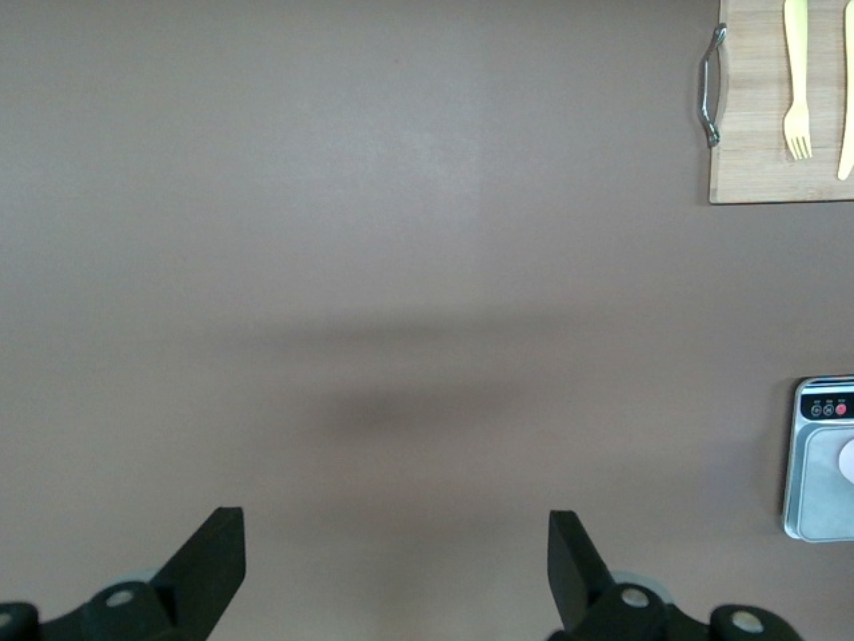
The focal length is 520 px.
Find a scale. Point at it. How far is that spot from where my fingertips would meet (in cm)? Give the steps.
Where the fingertips would meet: pixel (398, 521), depth ≈ 16.4 cm
Scale: pixel (819, 484), depth ≈ 59.6 cm
Ahead = object depth - fingertip depth = 59.6 - 16.4 = 43.2 cm
Right of the fingertips ≈ 46.3 cm
Down from the fingertips ≈ 12.1 cm
Total distance = √(ahead² + right² + down²) = √(43.2² + 46.3² + 12.1²) = 64.5 cm
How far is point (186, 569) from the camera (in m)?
0.116
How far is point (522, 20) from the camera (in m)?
0.520
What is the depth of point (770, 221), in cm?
56.7
